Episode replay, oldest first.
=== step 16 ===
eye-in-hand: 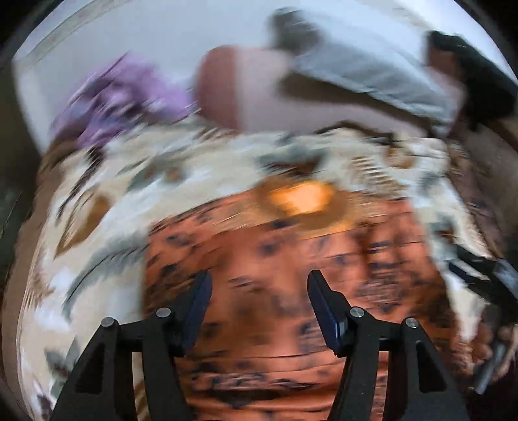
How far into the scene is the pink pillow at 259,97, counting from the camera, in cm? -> 39
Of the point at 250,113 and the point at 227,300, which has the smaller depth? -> point at 227,300
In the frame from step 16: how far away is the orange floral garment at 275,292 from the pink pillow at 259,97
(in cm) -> 40
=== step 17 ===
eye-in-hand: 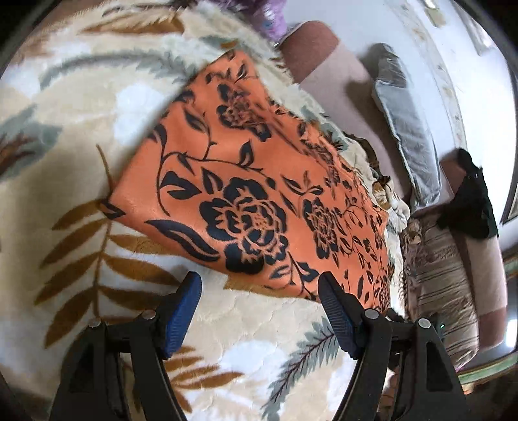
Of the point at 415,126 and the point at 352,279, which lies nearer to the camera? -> point at 352,279
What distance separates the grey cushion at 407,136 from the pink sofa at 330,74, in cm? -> 29
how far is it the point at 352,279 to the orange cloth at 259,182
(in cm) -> 16
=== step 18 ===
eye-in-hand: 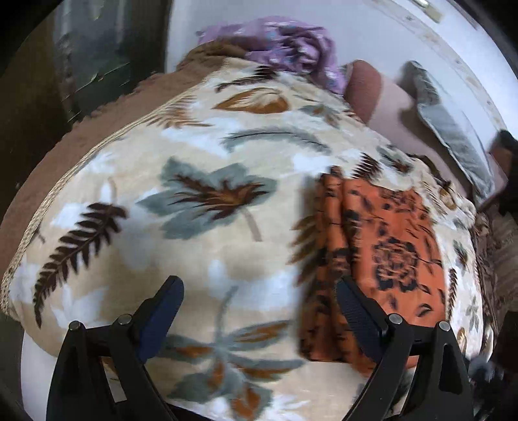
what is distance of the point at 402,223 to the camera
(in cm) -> 22
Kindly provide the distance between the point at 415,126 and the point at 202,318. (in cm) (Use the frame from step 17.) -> 65
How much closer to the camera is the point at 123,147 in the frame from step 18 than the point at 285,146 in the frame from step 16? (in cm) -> 17
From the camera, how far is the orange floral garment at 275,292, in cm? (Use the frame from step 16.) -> 22
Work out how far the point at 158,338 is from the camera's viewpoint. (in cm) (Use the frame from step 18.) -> 7
